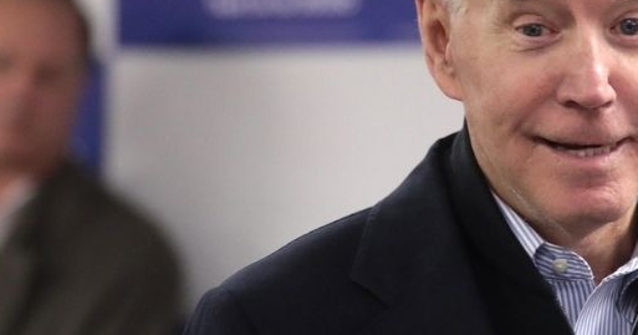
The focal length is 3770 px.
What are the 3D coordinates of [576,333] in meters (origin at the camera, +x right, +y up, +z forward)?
(0.20, -0.13, 2.99)

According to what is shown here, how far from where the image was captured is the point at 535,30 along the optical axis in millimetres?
2886

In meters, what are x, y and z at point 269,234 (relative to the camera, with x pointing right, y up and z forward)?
(-0.09, -0.13, 7.12)

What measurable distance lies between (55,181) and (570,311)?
407 cm

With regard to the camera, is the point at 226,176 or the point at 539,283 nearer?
the point at 539,283

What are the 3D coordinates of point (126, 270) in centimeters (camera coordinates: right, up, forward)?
(-35, -19, 676)

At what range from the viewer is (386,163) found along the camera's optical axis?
699 centimetres

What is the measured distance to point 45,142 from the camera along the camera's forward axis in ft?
23.1

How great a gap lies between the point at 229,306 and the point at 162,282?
389 centimetres

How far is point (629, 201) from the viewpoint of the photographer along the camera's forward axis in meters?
2.91

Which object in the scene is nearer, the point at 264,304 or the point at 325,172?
the point at 264,304

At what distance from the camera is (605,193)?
9.46ft

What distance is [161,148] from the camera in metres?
7.30

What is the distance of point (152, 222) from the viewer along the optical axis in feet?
23.0

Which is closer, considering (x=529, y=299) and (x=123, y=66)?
(x=529, y=299)

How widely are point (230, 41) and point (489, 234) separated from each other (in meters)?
4.23

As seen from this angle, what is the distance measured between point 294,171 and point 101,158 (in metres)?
0.48

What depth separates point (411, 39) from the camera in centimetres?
698

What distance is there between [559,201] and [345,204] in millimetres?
4170

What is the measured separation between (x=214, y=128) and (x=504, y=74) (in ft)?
14.2

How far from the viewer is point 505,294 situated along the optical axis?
9.79 ft
